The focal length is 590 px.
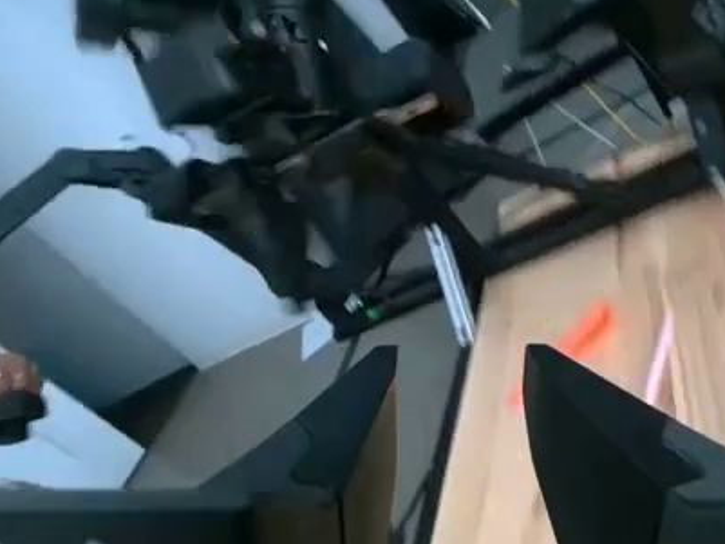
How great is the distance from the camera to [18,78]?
118.61 inches

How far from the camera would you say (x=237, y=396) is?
133.81 inches

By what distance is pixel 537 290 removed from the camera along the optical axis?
2.251 feet

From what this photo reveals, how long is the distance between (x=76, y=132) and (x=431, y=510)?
3.132 meters

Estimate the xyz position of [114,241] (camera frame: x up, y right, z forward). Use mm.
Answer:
(178, -1418, 3502)

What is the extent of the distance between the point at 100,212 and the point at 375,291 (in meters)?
2.872

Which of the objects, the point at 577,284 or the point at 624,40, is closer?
the point at 577,284

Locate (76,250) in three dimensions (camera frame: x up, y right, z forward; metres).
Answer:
(0.130, -1.691, 3.632)

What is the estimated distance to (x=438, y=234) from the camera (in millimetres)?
746

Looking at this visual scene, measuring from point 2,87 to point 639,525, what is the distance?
3.627 m

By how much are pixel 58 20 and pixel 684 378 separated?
3146mm

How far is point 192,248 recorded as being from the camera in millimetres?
3399

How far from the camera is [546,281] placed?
686 millimetres

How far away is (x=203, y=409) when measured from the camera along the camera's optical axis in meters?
3.621

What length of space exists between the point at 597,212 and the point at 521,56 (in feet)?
1.785

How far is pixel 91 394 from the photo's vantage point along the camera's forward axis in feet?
14.891

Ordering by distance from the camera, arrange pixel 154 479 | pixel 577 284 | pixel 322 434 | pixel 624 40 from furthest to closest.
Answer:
pixel 154 479 > pixel 624 40 > pixel 577 284 > pixel 322 434

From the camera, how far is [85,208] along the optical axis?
11.141 feet

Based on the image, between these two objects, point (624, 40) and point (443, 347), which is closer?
point (443, 347)

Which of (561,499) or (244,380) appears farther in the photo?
(244,380)

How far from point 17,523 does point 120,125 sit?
130.96 inches

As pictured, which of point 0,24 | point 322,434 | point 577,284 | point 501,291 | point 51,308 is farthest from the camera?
point 51,308

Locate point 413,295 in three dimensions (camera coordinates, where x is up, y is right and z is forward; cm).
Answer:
(-3.5, 7.7, 86.3)
